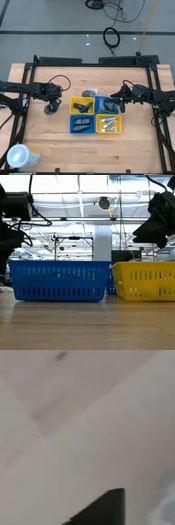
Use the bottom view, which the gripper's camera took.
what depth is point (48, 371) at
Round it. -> 17 centimeters.
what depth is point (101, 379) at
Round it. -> 16 centimeters.
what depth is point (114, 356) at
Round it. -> 16 centimeters.
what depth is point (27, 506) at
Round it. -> 18 centimeters.
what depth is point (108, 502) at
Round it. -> 9 centimeters.
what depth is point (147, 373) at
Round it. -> 15 centimeters.
